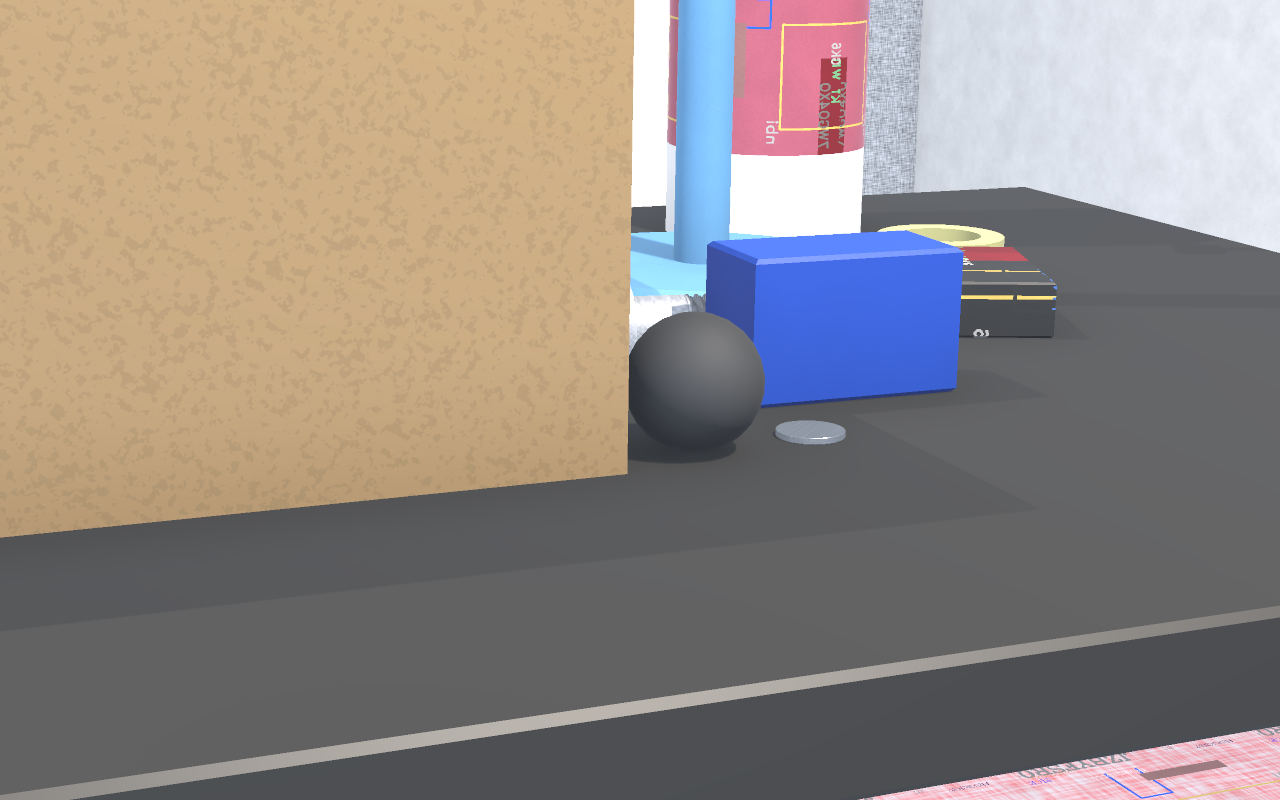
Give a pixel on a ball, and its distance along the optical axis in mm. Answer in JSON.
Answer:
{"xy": [695, 382], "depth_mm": 592}

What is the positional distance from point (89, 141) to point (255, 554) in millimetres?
106

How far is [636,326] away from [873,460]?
4.37 inches

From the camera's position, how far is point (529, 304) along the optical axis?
56.9 centimetres

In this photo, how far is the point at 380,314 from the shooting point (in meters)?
0.554

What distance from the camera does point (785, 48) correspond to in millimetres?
916

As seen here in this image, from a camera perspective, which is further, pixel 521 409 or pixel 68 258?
pixel 521 409

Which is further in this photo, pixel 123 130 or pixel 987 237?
pixel 987 237

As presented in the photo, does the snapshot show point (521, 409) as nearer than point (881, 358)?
Yes

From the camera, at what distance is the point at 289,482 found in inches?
21.83

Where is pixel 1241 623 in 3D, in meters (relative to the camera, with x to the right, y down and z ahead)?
(0.136, 0.051, 0.490)

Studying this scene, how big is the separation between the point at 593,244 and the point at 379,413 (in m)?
0.072

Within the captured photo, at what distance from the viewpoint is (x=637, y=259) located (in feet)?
2.717

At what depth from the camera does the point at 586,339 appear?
578 millimetres

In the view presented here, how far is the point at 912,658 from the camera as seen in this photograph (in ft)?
1.506

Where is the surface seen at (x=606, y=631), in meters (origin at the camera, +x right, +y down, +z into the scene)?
(-0.007, 0.050, 0.472)

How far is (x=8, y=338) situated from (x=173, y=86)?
72 millimetres

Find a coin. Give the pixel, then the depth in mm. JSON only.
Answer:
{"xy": [810, 432], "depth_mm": 630}

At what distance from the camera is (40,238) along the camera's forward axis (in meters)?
0.516
